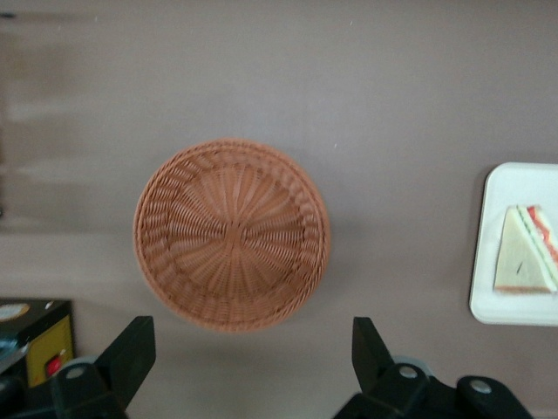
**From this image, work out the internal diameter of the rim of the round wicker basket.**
Around 27 cm.

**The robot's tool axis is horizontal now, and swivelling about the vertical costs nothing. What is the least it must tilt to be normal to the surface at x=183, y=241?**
Around 89°.

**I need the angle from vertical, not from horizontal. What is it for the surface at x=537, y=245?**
Around 90°.

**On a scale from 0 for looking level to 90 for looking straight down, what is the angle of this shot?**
Around 82°.

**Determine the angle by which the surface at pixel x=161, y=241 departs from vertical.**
Around 37°.

